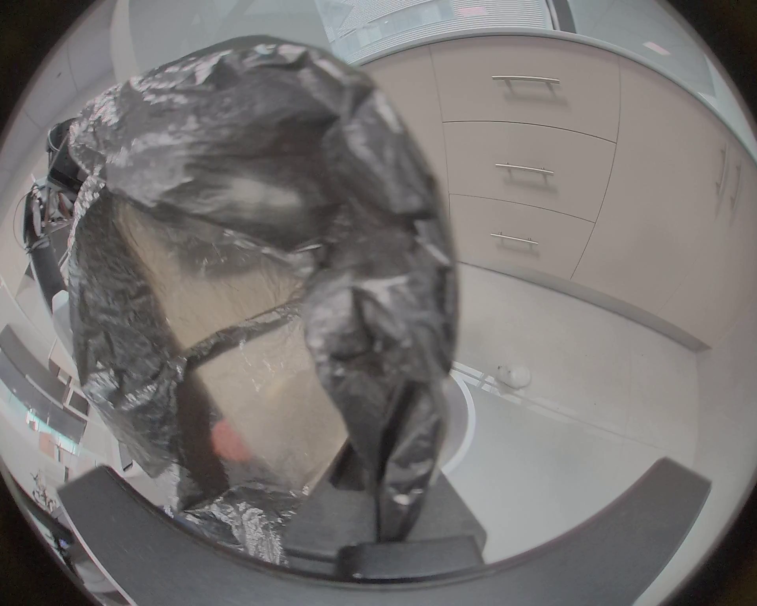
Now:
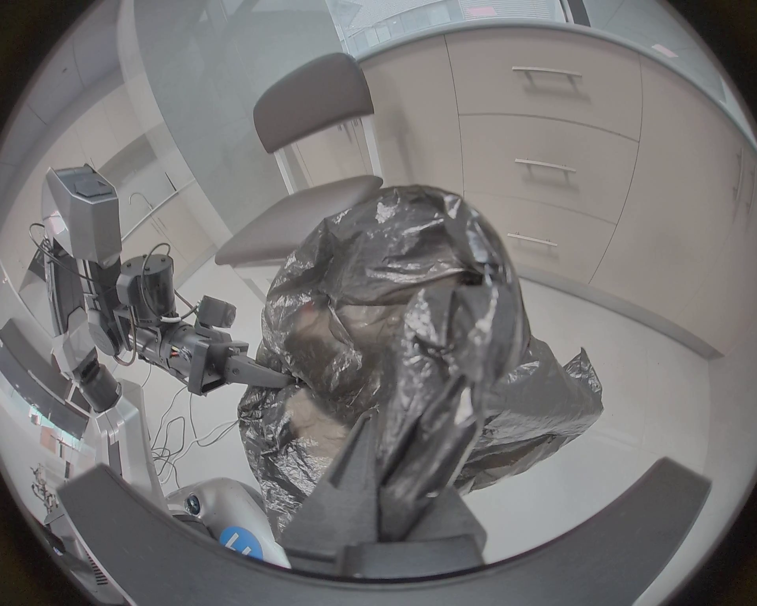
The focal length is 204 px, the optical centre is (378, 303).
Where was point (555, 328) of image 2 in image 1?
[537, 322]
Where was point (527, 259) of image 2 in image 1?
[510, 256]
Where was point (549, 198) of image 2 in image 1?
[529, 199]
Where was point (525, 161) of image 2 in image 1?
[505, 165]
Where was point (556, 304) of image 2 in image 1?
[539, 299]
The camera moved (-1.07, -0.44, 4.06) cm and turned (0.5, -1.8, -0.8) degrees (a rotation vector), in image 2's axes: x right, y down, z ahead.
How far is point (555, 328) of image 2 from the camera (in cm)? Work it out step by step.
In image 1: (537, 322)
Lens distortion: too large to triangulate
Estimated depth: about 53.0 cm
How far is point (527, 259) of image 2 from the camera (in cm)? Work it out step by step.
In image 1: (510, 256)
Lens distortion: too large to triangulate
Estimated depth: about 57.2 cm
